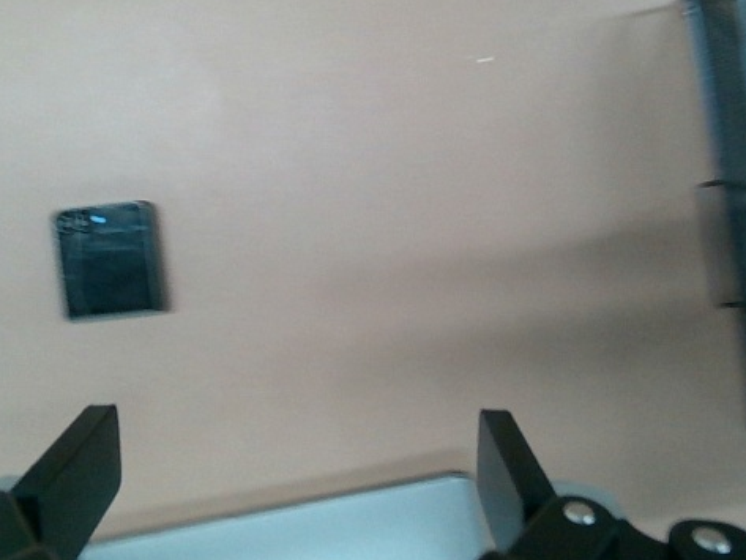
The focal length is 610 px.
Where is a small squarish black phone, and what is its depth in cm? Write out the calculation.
Pixel: (111, 259)
Endpoints: (103, 206), (117, 314)
Apparent span = √((117 - 103)² + (314 - 206)²) = 109 px
Actual span ≈ 8.1 cm
Depth = focal length · actual span / apparent span = 610 · 8.1 / 109 = 45.3 cm
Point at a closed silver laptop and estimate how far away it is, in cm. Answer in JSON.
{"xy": [309, 533], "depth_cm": 45.2}
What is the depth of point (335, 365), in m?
0.45
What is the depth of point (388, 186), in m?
0.44
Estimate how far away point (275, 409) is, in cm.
45.5
